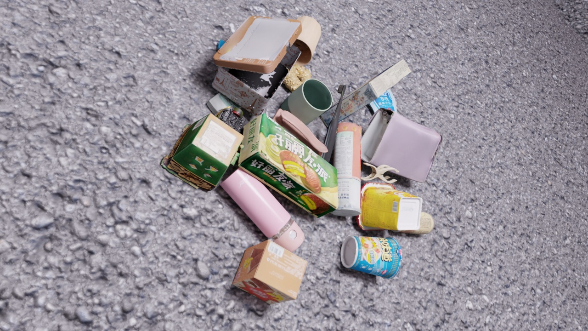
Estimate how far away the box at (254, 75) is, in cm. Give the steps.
Edges: (298, 21), (240, 106)
Actual size parallel to the image plane ~ 21.9 cm
Size in the image = sqrt((298 - 240)**2 + (106 - 21)**2) = 103 px
Focal length ~ 420 px
Depth = focal length * actual size / size in the image = 420 * 21.9 / 103 = 89.3 cm
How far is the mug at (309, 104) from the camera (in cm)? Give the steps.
Edges: (292, 114), (326, 86)
Actual size parallel to the image plane ~ 10.3 cm
Size in the image = sqrt((326 - 292)**2 + (114 - 86)**2) = 44 px
Depth = focal length * actual size / size in the image = 420 * 10.3 / 44 = 98.3 cm
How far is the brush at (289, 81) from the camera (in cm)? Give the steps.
Edges: (216, 47), (310, 78)
Actual size parallel to the image plane ~ 23.9 cm
Size in the image = sqrt((310 - 216)**2 + (78 - 47)**2) = 99 px
Depth = focal length * actual size / size in the image = 420 * 23.9 / 99 = 101.4 cm
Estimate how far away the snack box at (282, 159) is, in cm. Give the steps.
Edges: (243, 133), (337, 205)
Actual size parallel to the image plane ~ 25.0 cm
Size in the image = sqrt((337 - 243)**2 + (205 - 133)**2) = 118 px
Depth = focal length * actual size / size in the image = 420 * 25.0 / 118 = 89.0 cm
